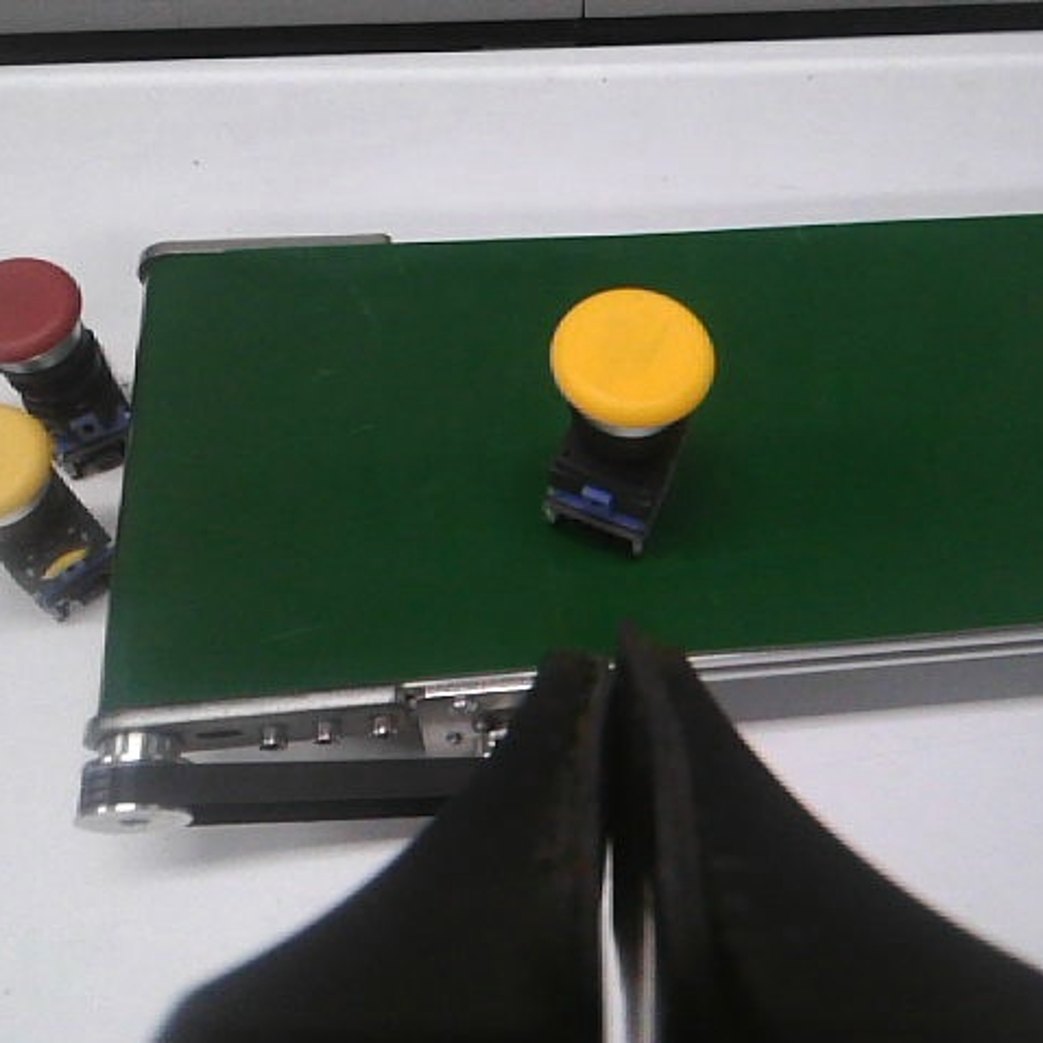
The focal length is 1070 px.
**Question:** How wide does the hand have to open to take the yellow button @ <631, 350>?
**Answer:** 3.8 centimetres

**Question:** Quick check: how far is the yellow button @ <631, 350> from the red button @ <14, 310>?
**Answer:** 20.0 centimetres

